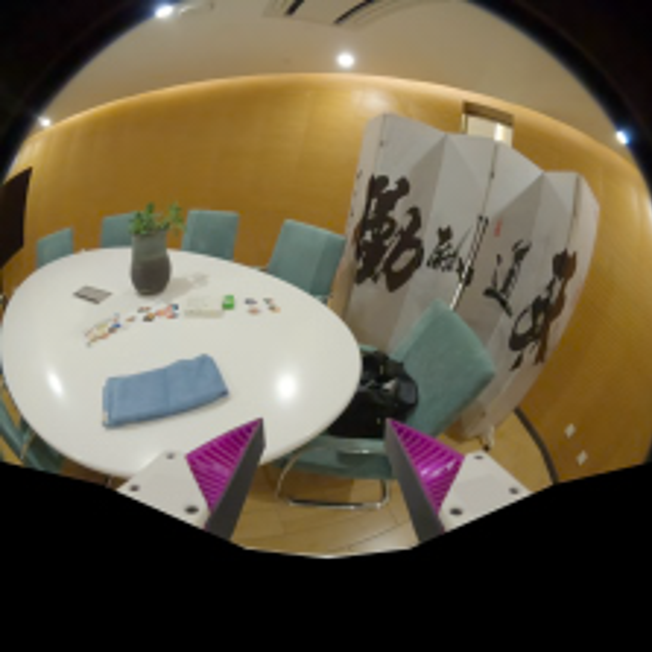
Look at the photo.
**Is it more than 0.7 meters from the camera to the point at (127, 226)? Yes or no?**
Yes.

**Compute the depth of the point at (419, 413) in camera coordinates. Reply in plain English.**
Maybe 0.83 meters.

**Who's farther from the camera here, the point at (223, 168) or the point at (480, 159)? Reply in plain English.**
The point at (223, 168) is further.

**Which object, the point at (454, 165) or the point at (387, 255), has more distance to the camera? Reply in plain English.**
The point at (387, 255) is further away.

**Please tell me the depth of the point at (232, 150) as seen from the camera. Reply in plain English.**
The point at (232, 150) sits about 2.30 meters away.

